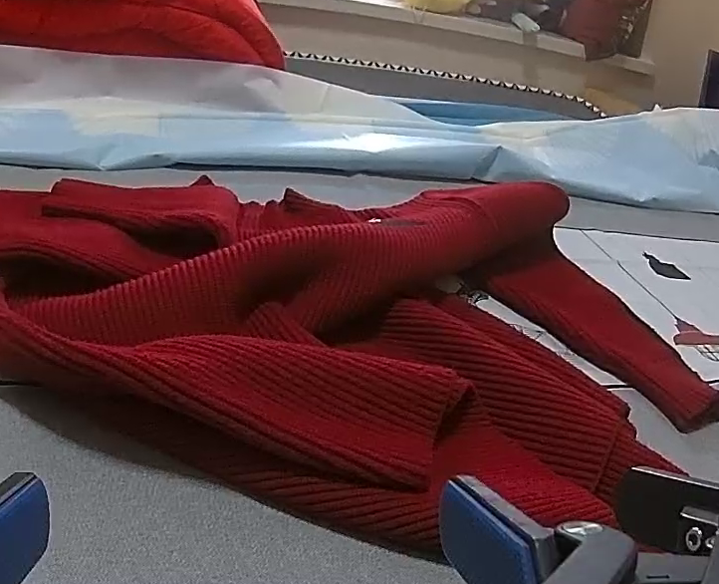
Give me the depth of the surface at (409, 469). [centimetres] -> 39.2
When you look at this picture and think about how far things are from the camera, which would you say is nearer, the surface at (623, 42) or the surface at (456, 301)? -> surface at (456, 301)
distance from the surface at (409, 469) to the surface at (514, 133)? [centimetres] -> 85.6
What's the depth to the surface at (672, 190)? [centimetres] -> 107.3
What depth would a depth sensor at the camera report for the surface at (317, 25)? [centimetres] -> 149.6
